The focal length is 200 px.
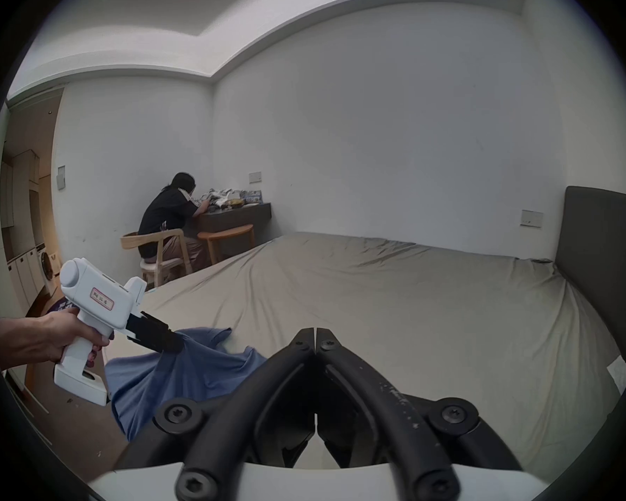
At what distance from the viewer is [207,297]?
718 millimetres

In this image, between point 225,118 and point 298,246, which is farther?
point 225,118

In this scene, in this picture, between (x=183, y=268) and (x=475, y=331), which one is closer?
(x=475, y=331)

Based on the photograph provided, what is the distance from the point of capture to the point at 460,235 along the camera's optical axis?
38.77 inches

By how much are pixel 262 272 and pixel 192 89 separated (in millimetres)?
2385

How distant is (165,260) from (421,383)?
165.3 centimetres

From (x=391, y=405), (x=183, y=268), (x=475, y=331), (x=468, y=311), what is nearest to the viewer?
(x=391, y=405)

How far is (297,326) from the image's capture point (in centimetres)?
55.7

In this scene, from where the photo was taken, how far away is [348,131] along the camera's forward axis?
1.17m

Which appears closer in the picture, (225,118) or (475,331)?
(475,331)

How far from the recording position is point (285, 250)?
122.6cm

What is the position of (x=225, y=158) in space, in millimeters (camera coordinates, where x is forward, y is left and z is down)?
(1904, 963, -997)

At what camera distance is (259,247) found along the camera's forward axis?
1320 millimetres

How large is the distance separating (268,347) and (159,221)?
1376 mm

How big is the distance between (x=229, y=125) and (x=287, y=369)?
7.675 feet

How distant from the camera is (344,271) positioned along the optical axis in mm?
895

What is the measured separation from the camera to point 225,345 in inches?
18.61

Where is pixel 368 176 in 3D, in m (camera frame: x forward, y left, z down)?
(1.203, -0.357, -0.480)

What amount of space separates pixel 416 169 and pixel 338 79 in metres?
0.85

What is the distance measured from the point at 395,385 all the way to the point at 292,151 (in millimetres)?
1582

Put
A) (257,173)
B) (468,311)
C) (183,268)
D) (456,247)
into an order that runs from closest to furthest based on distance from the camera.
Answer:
(468,311) < (456,247) < (183,268) < (257,173)

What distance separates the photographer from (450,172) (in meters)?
0.91

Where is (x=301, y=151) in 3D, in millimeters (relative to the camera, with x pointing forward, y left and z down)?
(1408, 93, -761)
